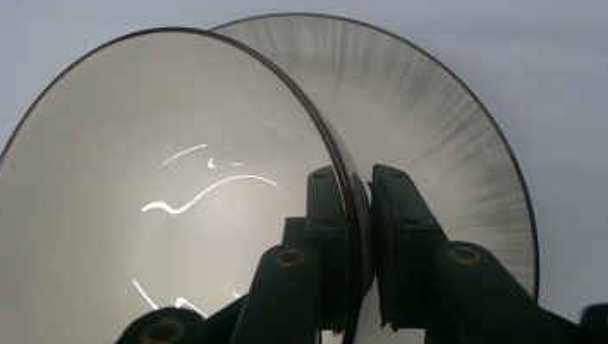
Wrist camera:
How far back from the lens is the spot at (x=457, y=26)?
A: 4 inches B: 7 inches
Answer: B
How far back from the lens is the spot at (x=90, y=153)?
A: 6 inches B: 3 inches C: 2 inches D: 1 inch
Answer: A
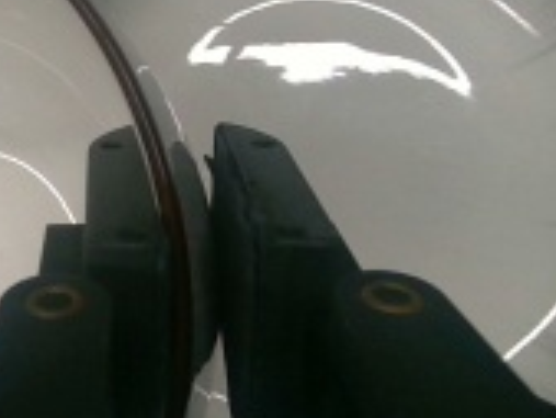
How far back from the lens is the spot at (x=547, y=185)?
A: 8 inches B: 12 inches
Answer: A
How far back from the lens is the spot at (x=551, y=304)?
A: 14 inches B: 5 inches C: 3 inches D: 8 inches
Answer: D
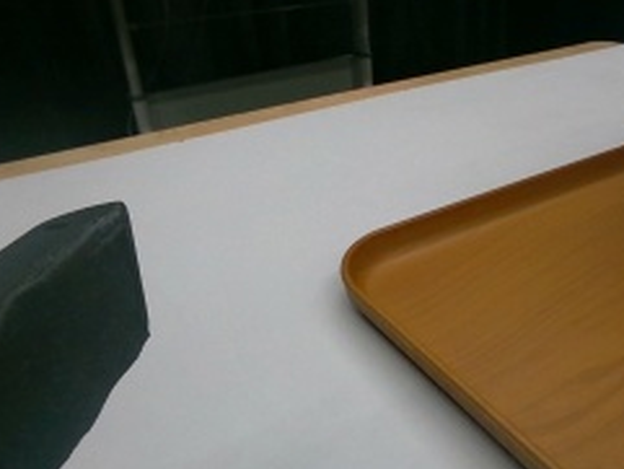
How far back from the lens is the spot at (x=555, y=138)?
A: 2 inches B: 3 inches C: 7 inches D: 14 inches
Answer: D
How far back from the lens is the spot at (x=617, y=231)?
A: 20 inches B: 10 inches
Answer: B
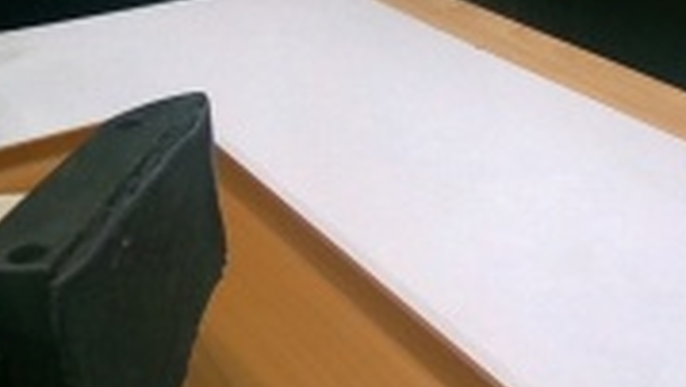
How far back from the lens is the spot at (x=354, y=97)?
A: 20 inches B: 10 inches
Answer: A
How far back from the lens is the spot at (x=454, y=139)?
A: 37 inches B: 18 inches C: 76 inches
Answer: B
